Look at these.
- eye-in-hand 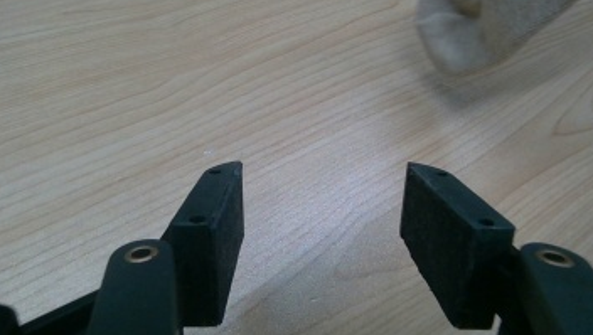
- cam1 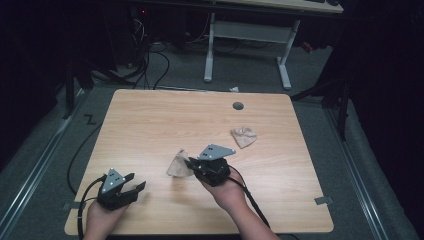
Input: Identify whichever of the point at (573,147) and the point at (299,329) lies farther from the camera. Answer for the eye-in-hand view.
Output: The point at (573,147) is more distant.
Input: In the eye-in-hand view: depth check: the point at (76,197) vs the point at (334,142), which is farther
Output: The point at (334,142).
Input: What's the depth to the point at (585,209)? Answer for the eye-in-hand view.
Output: It's roughly 14.8 centimetres from the lens.
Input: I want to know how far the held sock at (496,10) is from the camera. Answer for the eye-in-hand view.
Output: 15.2 centimetres from the camera.
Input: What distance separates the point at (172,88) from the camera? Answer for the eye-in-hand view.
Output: That's 18.3 centimetres.
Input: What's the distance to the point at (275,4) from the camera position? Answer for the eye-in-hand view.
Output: The point at (275,4) sits about 23.8 centimetres away.
